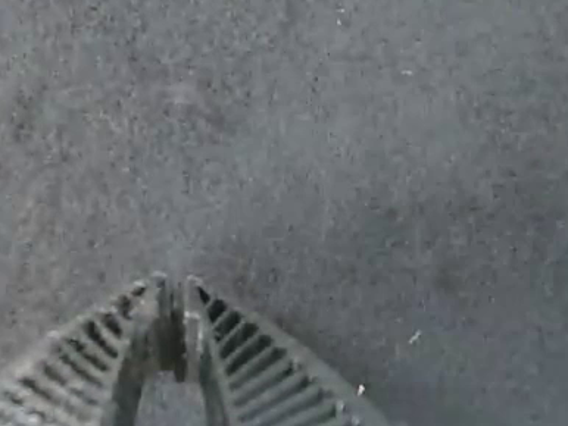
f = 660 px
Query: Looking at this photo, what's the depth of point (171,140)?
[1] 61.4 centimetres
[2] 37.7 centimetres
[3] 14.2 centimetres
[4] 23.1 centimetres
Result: [3]
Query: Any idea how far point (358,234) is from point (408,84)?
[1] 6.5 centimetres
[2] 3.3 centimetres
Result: [2]
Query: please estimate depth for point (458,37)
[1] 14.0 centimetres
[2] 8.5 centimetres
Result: [1]
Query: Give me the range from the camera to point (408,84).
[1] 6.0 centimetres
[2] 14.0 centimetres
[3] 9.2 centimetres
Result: [2]
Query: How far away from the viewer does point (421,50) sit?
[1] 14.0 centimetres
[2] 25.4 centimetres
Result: [1]
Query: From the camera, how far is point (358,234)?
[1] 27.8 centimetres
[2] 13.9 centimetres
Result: [2]
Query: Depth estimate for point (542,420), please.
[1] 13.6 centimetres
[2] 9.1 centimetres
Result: [1]
